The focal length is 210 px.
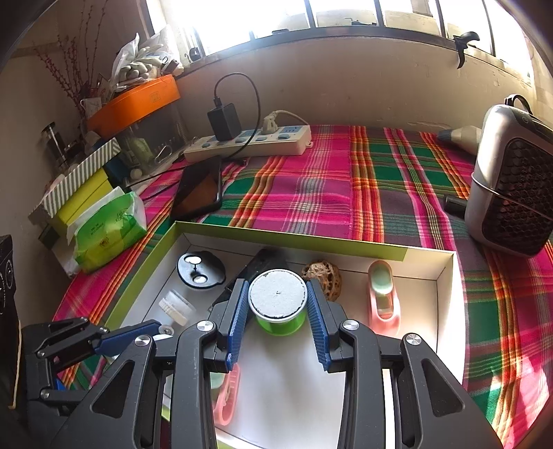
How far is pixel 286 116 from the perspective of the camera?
1.233 ft

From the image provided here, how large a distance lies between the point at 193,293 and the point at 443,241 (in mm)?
234

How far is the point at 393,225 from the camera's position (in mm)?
179

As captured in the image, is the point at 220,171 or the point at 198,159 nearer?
the point at 220,171

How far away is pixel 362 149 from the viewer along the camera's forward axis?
0.964 feet

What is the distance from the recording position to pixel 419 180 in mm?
217

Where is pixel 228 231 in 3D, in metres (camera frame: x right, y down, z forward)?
(-0.039, 0.000, 0.174)

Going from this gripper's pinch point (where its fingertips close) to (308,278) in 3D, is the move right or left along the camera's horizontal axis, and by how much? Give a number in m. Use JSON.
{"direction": "right", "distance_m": 0.020}

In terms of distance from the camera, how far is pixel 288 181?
256 millimetres

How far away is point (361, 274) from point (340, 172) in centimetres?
15.4

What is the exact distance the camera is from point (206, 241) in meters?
0.198

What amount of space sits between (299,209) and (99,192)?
41.8cm

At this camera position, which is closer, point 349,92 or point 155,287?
point 155,287

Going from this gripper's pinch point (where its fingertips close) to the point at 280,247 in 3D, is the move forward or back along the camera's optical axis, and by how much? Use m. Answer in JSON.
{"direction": "forward", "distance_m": 0.033}

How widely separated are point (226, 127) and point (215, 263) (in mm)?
276

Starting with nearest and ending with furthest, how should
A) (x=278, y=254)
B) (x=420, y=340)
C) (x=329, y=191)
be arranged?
1. (x=420, y=340)
2. (x=278, y=254)
3. (x=329, y=191)

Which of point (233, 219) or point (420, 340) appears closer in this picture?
point (420, 340)

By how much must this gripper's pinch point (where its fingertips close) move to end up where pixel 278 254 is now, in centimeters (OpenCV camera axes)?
(0.1, -2.0, 2.9)

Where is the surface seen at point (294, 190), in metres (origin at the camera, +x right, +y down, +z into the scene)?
(0.023, -0.048, 0.245)

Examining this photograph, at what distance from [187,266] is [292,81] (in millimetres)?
418

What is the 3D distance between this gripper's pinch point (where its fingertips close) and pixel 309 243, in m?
0.041

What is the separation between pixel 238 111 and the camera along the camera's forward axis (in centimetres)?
45.2

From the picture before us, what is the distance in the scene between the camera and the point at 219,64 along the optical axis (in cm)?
37.7

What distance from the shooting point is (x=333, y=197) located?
0.220m

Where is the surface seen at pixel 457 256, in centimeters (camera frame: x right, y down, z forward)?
(16.2, 2.2, 13.7)

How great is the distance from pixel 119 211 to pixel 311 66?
17.16 inches

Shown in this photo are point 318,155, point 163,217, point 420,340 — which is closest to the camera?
point 420,340
